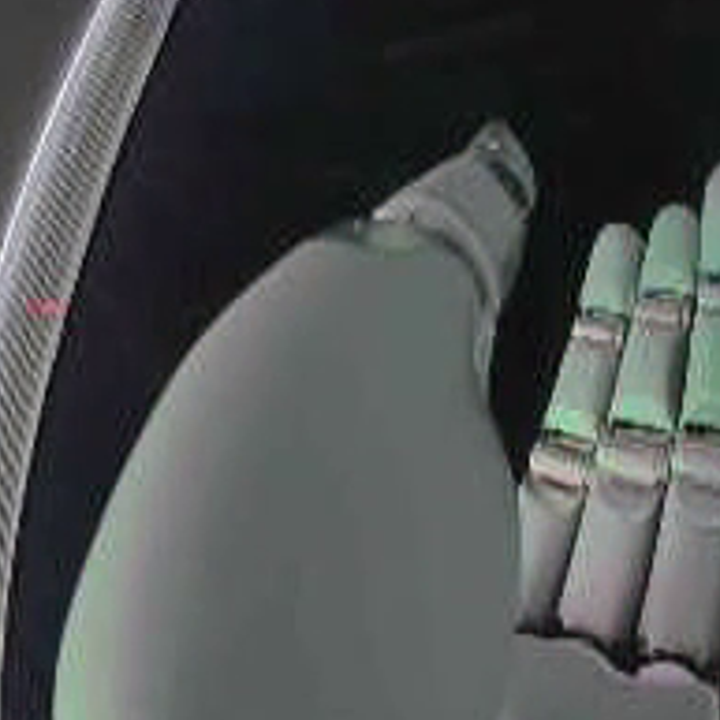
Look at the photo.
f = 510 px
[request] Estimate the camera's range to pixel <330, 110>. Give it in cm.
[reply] 89.7 cm.
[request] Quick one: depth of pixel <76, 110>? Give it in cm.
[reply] 126.6 cm.
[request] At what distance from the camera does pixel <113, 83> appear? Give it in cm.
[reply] 131.5 cm.
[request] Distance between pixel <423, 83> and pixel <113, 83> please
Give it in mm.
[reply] 1015 mm.
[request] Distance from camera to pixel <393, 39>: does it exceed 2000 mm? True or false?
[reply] False.
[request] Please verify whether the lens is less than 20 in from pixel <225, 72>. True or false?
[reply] False.
